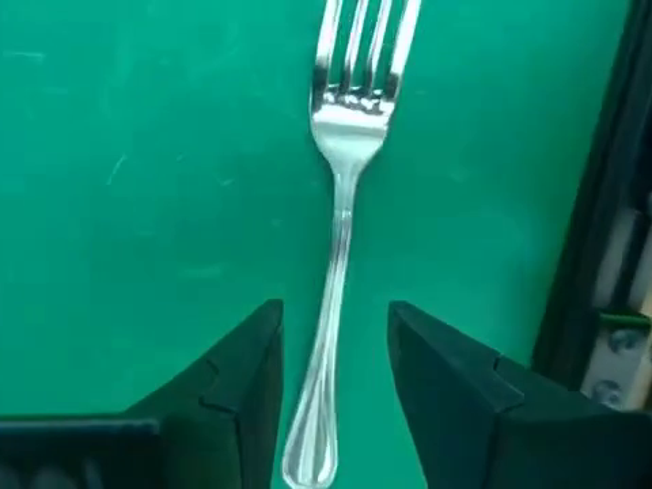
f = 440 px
As the crow flies, the fork located at x=342, y=204 to the spot at x=150, y=245 is 0.064 meters.
Looking through the camera, the fork located at x=342, y=204 is about 0.145 meters away.
The spot at x=639, y=128 is at a depth of 0.137 meters.
Looking through the camera, the spot at x=376, y=334 is about 0.159 meters away.
In this image, the depth of the spot at x=150, y=245 is roughly 0.142 meters.
Measured from the camera, the spot at x=245, y=386 is 0.065 meters away.
In this image, the depth of the spot at x=569, y=101 is roughly 0.149 meters.
The z-distance from the camera to the spot at x=404, y=184 is 0.148 meters.
